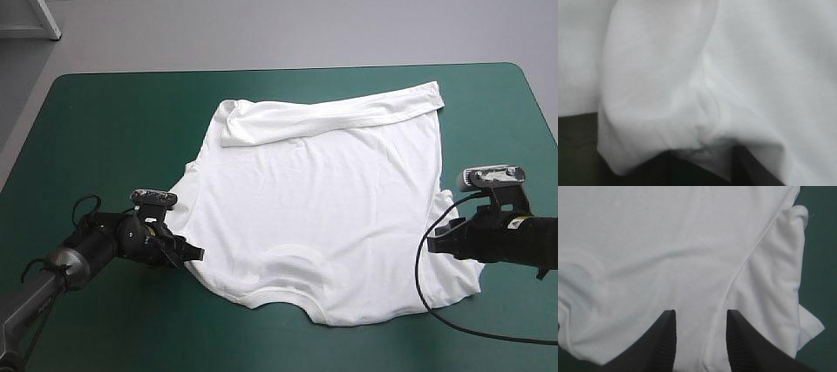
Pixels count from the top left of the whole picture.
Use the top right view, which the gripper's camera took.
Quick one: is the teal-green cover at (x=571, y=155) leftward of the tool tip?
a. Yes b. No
a
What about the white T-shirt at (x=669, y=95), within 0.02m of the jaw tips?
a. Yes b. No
b
